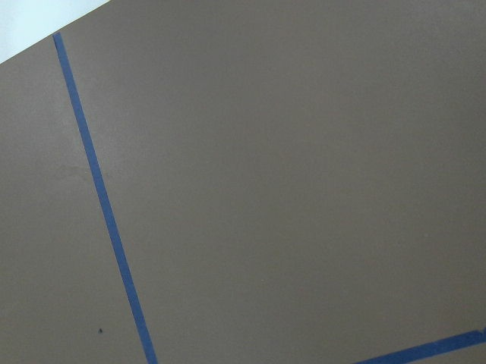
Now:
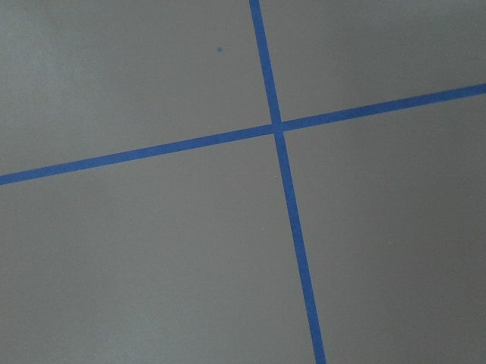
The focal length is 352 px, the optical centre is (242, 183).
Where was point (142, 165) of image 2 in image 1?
out of view
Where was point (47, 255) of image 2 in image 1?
out of view
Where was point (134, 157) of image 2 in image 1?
out of view
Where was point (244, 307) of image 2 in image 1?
out of view
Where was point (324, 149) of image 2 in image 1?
out of view
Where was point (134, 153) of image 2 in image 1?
out of view
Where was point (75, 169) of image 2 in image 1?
out of view
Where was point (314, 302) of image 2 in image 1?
out of view
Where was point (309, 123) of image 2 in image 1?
out of view
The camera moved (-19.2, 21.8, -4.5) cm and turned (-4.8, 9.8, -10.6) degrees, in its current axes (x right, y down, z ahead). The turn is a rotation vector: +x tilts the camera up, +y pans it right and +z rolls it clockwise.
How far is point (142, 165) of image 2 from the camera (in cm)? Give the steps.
In image 1: out of view, so can't triangulate
Depth: about 37.3 cm
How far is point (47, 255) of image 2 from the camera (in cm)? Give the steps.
In image 1: out of view, so can't triangulate
Depth: about 37.9 cm
